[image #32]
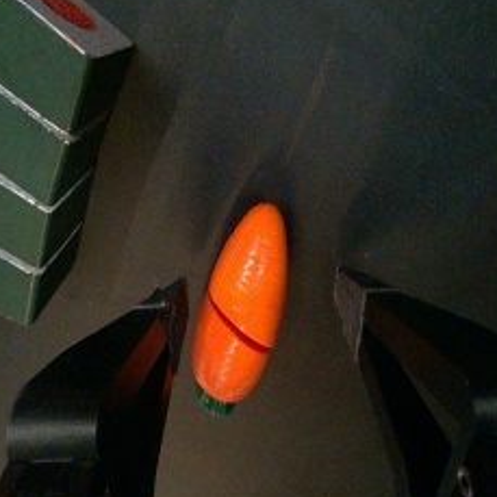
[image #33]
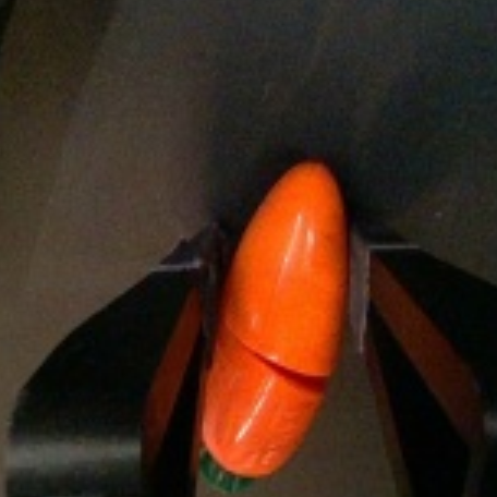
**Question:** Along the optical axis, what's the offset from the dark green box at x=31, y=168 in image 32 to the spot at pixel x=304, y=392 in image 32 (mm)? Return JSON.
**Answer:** {"estimate_mm": 73}

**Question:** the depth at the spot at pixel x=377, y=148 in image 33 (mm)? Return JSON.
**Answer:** {"estimate_mm": 128}

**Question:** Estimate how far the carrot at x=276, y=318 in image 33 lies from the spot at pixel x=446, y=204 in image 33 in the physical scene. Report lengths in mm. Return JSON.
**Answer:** {"estimate_mm": 51}

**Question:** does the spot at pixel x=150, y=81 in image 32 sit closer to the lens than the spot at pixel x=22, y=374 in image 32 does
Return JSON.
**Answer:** {"estimate": true}

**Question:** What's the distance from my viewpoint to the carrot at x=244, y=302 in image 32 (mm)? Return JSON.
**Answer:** {"estimate_mm": 129}

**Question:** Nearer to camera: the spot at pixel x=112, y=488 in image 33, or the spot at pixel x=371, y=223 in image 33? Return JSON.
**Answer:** {"estimate": "spot at pixel x=112, y=488 in image 33"}

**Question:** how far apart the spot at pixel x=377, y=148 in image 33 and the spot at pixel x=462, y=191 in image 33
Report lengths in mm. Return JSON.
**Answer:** {"estimate_mm": 24}

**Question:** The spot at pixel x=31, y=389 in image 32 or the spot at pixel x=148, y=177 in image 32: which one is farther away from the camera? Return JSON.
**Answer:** {"estimate": "spot at pixel x=148, y=177 in image 32"}

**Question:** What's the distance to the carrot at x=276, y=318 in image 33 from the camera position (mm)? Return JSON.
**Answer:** {"estimate_mm": 123}

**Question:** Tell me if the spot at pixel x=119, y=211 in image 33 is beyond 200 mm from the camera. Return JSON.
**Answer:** {"estimate": false}

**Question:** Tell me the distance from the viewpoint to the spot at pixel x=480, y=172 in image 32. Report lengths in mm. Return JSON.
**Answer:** {"estimate_mm": 130}

